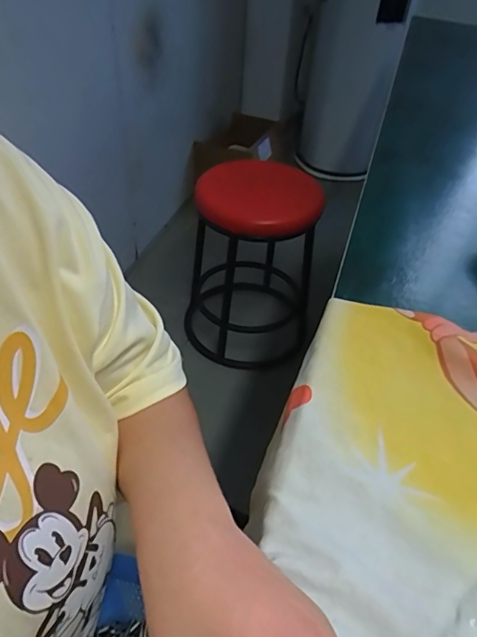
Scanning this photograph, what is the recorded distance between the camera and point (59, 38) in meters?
1.300

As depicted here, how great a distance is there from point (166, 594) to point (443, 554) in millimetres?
162

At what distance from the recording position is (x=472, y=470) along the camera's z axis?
0.310 meters

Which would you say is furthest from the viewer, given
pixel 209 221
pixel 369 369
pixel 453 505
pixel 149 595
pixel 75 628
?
pixel 209 221

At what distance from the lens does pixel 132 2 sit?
53.04 inches

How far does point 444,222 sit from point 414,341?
22.2 centimetres

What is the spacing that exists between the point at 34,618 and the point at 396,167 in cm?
76.6

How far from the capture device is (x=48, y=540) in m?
0.224

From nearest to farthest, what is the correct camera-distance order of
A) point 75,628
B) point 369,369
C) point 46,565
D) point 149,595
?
1. point 149,595
2. point 46,565
3. point 75,628
4. point 369,369

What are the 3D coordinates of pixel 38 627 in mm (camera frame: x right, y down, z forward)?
(-94, 144, 219)

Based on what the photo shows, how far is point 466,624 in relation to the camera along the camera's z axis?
0.239m

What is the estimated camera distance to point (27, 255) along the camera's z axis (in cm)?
23.1

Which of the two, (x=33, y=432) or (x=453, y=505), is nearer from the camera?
(x=33, y=432)

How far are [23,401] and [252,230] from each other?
36.21 inches

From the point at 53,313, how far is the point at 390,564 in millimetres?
228

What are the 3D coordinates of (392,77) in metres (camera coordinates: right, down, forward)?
(0.698, -1.089, 2.124)

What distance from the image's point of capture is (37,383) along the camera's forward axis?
22.8 cm

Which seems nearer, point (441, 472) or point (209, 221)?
point (441, 472)

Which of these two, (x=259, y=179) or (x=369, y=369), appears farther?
(x=259, y=179)

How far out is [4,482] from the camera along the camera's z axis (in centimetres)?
21.0

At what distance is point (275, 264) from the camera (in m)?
1.547

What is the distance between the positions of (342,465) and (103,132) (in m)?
1.440

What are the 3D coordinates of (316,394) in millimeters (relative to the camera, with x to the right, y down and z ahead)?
(58, 56, 349)
